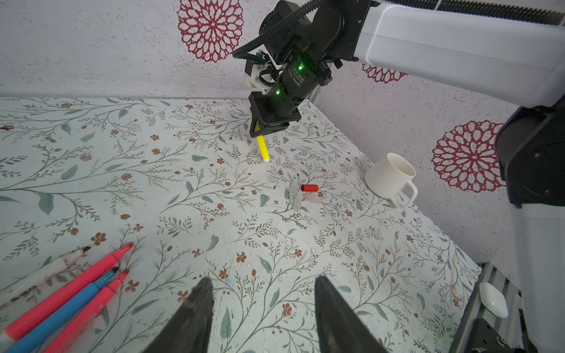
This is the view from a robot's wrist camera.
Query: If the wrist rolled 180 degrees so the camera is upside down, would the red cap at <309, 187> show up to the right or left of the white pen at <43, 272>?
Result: left
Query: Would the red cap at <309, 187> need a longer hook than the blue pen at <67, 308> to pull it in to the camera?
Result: yes
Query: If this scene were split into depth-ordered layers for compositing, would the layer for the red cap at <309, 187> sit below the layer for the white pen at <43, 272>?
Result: yes
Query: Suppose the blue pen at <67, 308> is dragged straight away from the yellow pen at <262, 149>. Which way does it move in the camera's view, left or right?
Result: left
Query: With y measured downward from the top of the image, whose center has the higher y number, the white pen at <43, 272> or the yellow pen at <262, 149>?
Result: the white pen
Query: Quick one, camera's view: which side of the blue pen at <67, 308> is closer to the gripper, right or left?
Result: right
